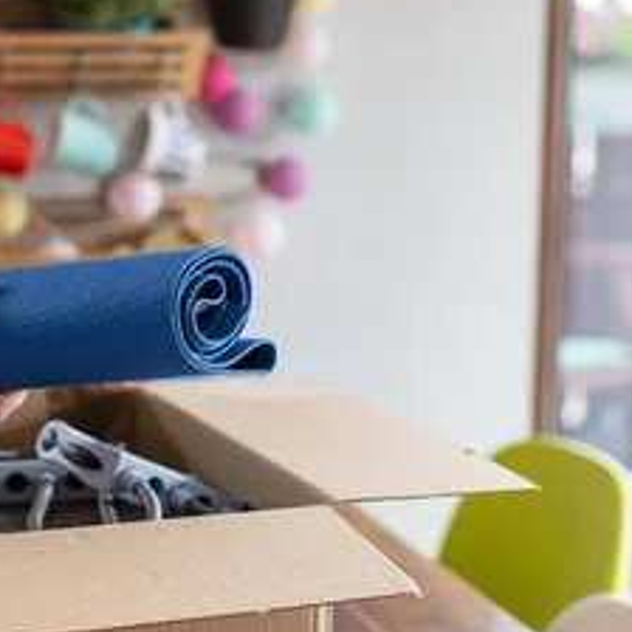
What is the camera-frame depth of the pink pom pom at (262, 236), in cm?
327.9
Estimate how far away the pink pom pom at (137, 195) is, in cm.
315.8
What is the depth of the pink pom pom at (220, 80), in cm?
321.5
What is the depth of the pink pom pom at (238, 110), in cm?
324.8
